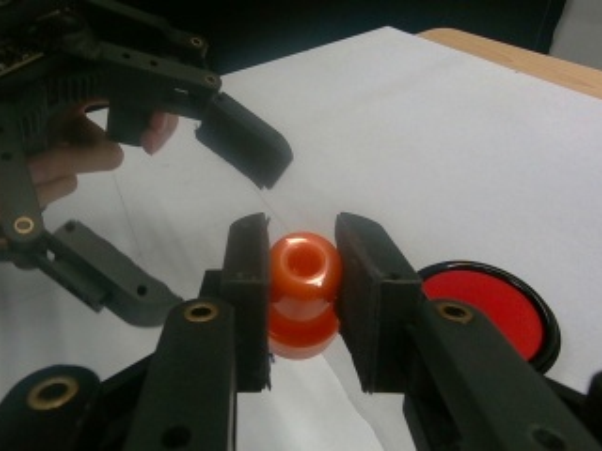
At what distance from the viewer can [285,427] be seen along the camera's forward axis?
0.175m

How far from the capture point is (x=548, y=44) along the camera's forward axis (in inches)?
59.77

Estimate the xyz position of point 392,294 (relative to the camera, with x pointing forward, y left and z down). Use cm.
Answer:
(7.5, -1.6, 1.2)

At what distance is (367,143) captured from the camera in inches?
13.34

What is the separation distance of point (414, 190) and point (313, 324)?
0.697 feet

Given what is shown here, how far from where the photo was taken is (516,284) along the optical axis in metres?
0.208

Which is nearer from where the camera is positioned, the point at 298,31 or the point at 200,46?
the point at 200,46

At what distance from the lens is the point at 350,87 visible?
0.419 meters

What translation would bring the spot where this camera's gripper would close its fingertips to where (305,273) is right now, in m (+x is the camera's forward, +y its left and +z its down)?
(-0.019, -0.002, 0.005)

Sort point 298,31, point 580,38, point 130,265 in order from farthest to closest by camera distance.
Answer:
point 580,38
point 298,31
point 130,265

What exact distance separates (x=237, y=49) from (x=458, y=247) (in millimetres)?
460

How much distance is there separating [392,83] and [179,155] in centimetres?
22.4

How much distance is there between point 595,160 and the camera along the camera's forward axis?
0.990ft

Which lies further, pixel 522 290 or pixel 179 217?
pixel 179 217

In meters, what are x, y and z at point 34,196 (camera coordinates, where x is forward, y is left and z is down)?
(0.109, 0.075, -0.008)

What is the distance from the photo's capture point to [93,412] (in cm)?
5.3

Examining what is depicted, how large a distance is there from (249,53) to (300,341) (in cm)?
57.2

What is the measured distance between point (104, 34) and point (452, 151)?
0.255m

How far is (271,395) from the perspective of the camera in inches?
7.33

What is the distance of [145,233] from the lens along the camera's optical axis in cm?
27.4

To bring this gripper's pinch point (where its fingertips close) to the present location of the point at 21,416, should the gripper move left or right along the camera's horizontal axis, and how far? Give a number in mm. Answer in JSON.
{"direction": "left", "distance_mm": 35}

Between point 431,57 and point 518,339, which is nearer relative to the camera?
point 518,339

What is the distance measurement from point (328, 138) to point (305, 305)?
0.900ft

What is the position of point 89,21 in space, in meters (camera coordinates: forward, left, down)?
(0.150, 0.082, -0.079)

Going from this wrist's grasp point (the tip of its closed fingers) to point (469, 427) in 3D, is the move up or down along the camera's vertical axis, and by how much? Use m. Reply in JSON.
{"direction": "down", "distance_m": 0.018}

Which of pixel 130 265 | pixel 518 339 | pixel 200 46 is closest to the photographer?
pixel 130 265

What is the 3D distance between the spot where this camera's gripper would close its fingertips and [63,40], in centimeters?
10.8
